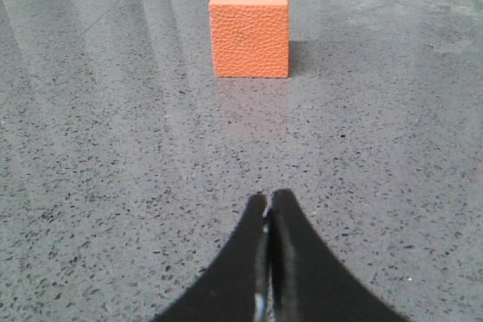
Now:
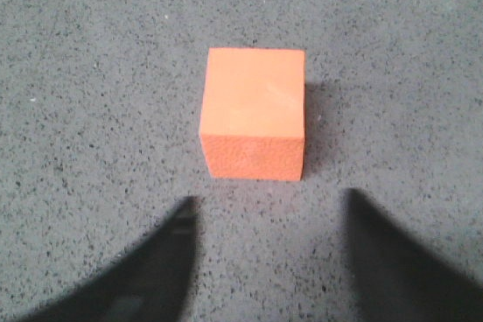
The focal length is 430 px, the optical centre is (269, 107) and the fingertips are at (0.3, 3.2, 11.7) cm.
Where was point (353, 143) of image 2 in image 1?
[331, 63]
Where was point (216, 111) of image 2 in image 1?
out of view
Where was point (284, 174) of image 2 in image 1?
[275, 65]
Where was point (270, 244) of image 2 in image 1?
[262, 103]
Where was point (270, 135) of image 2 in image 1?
[262, 4]
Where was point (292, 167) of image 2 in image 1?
[281, 52]
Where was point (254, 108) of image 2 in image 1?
out of view
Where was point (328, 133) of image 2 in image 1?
[311, 59]
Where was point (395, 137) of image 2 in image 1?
[364, 60]
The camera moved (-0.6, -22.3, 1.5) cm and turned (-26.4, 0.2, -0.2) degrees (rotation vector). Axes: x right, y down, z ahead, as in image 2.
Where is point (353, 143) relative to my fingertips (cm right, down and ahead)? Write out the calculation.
Same point in image 1: (331, 63)
Lens distortion: small
Corrected for the turn = (331, 63) rotated by (26.4, -0.2, 0.2) degrees = (341, -164)
Parallax in y = -164 - 143 = -307 px
Pixels from centre = -164 - 107 = -271 px
Depth = (focal length * move down - pixels from centre * move ahead) / parallax = (430 * (-22.3) - (-271) * 1.5) / (-307) = (-9589 - (-406.5)) / (-307) = -9182.5 / (-307) = 29.9 cm
Right of the camera = (x - centre x) * depth / focal length = (353 - 269) * 29.9 / 430 = 5.8 cm
Down from the camera = (y - centre y) * depth / focal length = (143 - 107) * 29.9 / 430 = 2.5 cm
From the fingertips = (right, down, depth) - fingertips = (5.8, 2.5, 29.9) - (0.3, 3.2, 11.7) = (5.5, -0.7, 18.2) cm
If I closed now, would that point be between the fingertips? no
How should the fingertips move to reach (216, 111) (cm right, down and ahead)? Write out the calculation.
Same point in image 1: out of view, so can't triangulate
Estimated depth: about 24.3 cm
Right of the camera = (x - centre x) * depth / focal length = (216 - 269) * 24.3 / 430 = -3.0 cm
Down from the camera = (y - centre y) * depth / focal length = (111 - 107) * 24.3 / 430 = 0.2 cm
From the fingertips = (right, down, depth) - fingertips = (-3.0, 0.2, 24.3) - (0.3, 3.2, 11.7) = (-3.3, -3.0, 12.6) cm
If I closed now, would that point be between the fingertips? no
